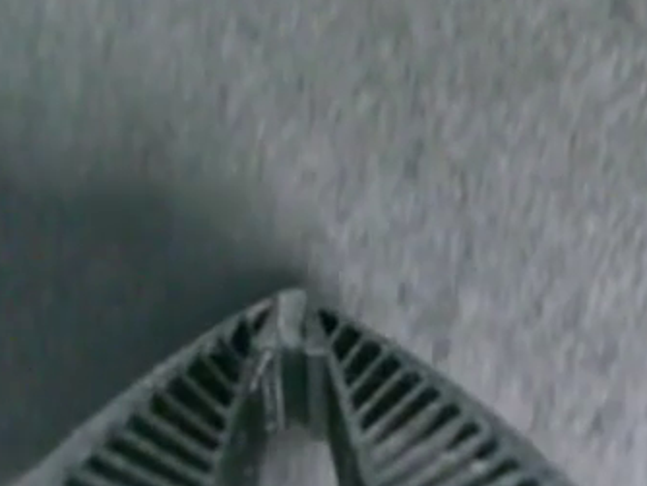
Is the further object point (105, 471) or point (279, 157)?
point (279, 157)

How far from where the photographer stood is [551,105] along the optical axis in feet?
0.436

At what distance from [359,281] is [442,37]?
1.59 inches

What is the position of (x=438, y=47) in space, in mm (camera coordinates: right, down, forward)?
(18, -30, 132)

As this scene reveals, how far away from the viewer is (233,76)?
134mm

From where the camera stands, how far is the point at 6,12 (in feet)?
0.440

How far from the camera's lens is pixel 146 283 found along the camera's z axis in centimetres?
14.1

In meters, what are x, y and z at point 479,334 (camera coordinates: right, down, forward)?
(0.025, 0.015, 0.140)

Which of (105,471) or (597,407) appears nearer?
(105,471)

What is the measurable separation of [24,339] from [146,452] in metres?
0.053

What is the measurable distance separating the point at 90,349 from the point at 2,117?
3.8cm

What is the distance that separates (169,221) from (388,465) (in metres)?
0.061

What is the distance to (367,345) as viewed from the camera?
113 mm

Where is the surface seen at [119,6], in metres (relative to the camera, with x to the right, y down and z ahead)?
(-0.030, -0.035, 0.133)

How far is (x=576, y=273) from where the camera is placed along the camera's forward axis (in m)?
0.137

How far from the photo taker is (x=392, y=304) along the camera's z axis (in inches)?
5.50

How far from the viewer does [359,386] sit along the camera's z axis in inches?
4.21

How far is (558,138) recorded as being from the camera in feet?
0.438
